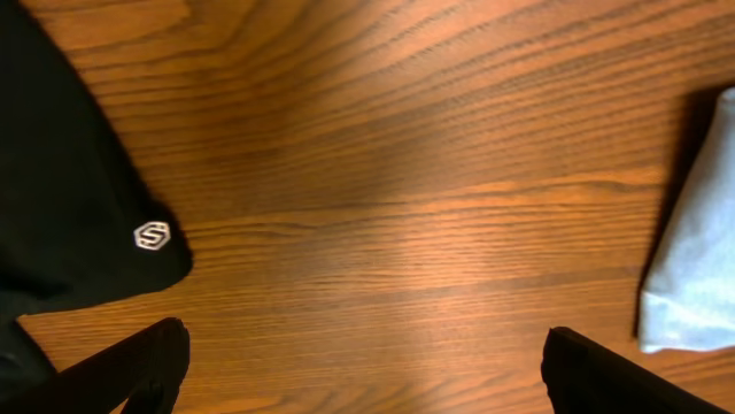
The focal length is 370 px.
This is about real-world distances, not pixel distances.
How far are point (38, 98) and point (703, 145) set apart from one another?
37.6 centimetres

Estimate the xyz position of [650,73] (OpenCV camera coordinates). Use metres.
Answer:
(0.155, -0.074, 0.203)

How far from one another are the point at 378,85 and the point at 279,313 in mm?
170

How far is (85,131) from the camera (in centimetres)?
20.5

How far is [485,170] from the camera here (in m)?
0.225

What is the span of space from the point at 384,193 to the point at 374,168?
0.017 meters

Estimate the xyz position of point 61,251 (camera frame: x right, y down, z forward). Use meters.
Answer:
(-0.194, 0.027, 0.233)

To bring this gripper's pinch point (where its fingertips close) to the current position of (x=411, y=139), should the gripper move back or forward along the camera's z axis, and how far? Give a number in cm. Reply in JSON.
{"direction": "forward", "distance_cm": 12.1}

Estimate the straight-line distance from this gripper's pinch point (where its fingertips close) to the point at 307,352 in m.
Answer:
0.208

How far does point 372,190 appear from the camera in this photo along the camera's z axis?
22.8 cm

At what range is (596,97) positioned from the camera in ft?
0.681

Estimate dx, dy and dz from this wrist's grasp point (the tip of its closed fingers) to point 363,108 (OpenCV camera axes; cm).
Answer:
(-0.2, -8.9, 11.2)

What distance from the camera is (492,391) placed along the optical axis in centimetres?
30.6

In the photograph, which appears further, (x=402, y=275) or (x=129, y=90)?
(x=402, y=275)

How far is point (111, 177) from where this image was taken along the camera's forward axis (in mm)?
215

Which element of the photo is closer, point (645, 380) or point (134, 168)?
point (645, 380)

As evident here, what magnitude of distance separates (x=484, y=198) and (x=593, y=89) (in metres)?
0.084

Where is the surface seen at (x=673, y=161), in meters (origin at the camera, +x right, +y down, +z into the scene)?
(0.185, -0.028, 0.224)

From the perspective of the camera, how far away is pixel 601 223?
241 millimetres

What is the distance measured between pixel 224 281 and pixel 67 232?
9.8 centimetres

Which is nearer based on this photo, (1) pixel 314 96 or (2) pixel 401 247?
(1) pixel 314 96

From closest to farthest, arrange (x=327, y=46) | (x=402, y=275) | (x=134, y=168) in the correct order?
(x=327, y=46), (x=134, y=168), (x=402, y=275)

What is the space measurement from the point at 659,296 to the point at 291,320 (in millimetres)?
261

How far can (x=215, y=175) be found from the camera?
222mm

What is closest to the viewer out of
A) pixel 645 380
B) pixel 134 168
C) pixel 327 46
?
pixel 645 380

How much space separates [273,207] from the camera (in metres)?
0.232

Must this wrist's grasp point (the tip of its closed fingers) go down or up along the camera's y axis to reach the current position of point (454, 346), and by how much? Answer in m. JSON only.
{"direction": "down", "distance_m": 0.072}
